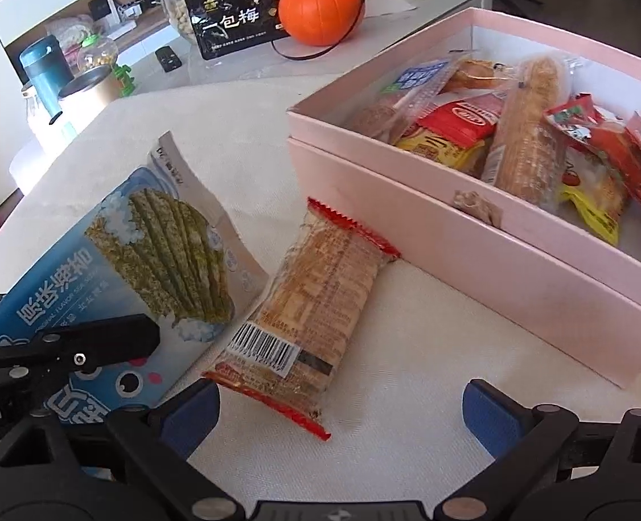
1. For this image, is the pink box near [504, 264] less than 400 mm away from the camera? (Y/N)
Y.
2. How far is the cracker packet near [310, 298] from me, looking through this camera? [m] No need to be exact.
0.18
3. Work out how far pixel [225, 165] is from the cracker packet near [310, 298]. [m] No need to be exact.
0.15
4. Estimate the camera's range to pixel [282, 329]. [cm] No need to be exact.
17
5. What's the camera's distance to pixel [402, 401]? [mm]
164
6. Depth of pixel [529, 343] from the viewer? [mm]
166
